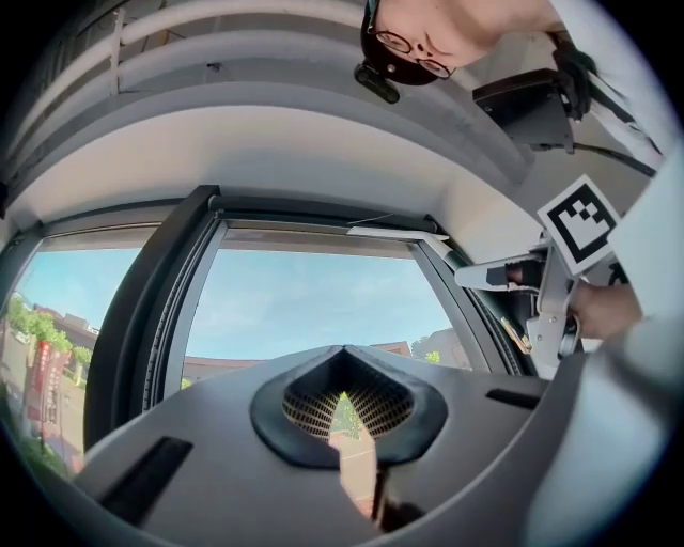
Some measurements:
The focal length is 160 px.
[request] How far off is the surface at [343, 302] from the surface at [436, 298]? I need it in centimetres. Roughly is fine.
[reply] 43 cm.
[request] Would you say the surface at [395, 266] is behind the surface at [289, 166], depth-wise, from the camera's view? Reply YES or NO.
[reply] YES.
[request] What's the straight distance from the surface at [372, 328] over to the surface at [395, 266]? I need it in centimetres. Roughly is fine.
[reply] 30 cm.
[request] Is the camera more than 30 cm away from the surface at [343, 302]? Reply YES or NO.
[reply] YES.
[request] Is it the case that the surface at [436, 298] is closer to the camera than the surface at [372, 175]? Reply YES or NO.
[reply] NO.
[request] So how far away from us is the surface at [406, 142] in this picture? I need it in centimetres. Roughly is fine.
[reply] 42 cm.
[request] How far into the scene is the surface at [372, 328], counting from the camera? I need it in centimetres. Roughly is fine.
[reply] 48 cm.
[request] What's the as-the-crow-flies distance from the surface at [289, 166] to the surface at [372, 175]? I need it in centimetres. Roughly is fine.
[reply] 27 cm.
